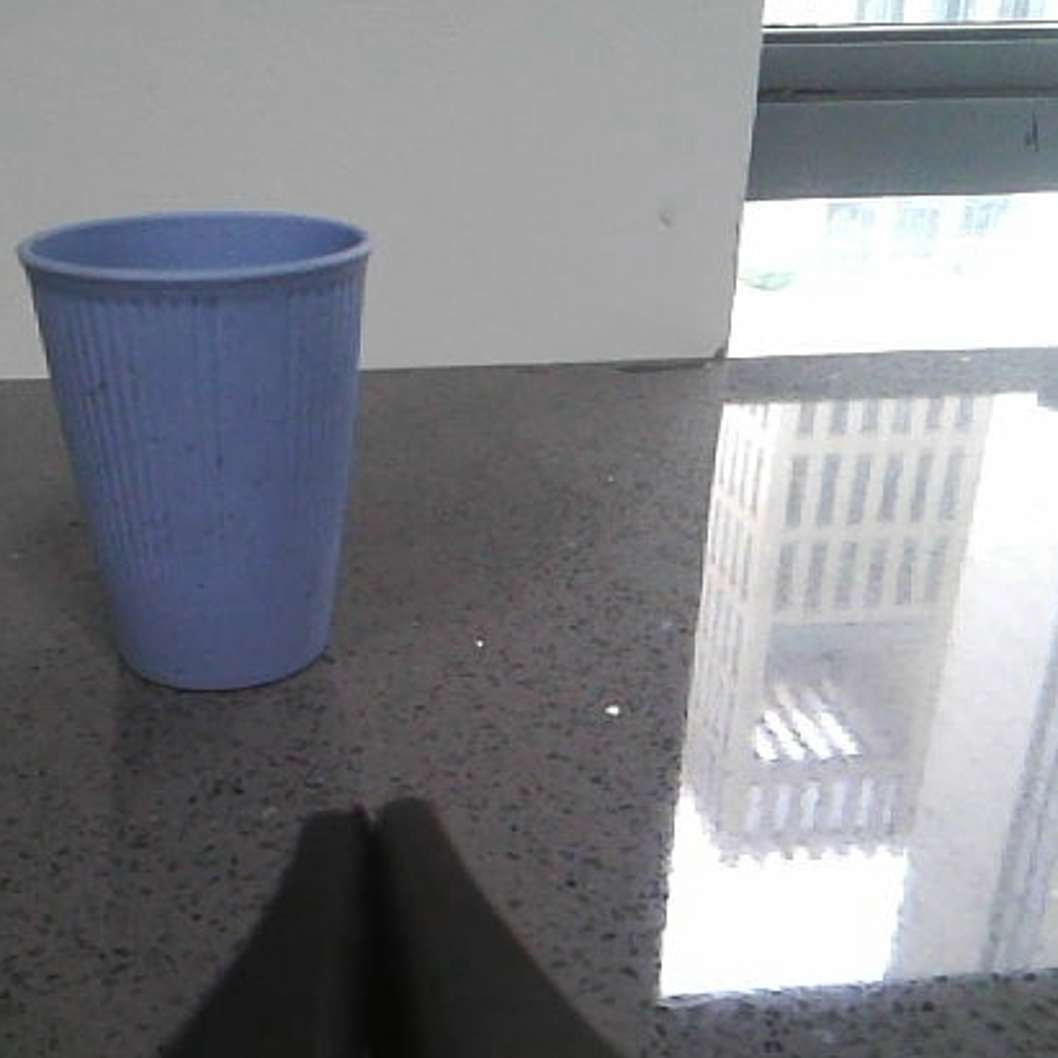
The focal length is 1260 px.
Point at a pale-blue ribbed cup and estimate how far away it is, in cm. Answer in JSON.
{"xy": [199, 328], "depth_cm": 26.4}
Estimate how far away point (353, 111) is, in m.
0.527
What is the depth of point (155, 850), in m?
0.256
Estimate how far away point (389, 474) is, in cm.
45.6
